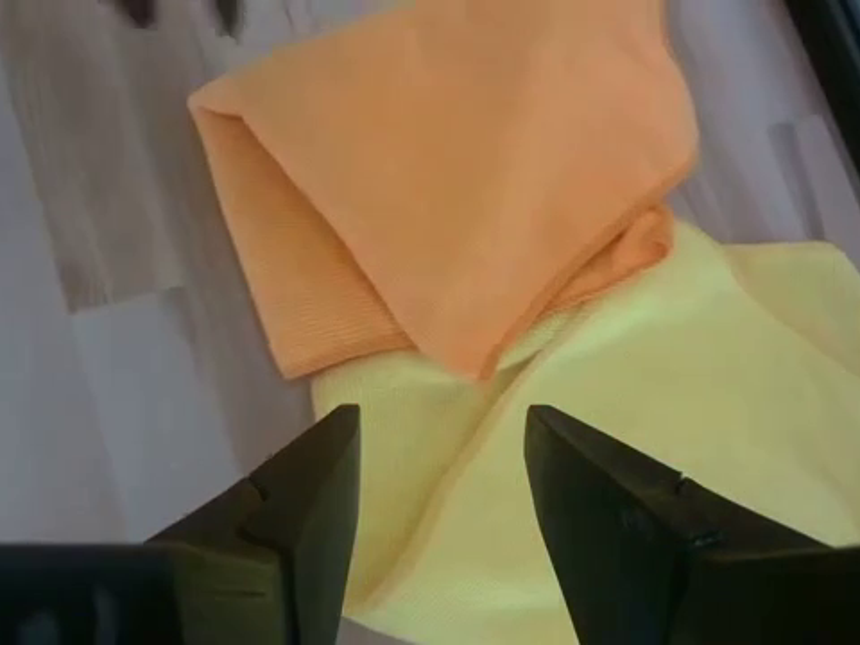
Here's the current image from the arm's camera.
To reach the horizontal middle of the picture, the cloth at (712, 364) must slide left.
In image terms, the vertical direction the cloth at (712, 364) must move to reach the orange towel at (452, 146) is up.
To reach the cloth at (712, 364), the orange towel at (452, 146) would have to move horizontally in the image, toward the right.
